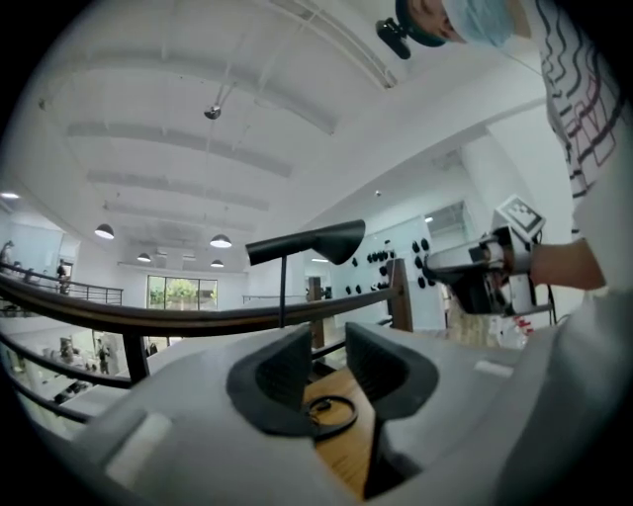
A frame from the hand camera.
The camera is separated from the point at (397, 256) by 3.66 m.
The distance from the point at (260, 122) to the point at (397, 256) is 4.28 m.
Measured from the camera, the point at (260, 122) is 2.15 m away.
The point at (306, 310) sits 0.62 m from the camera.
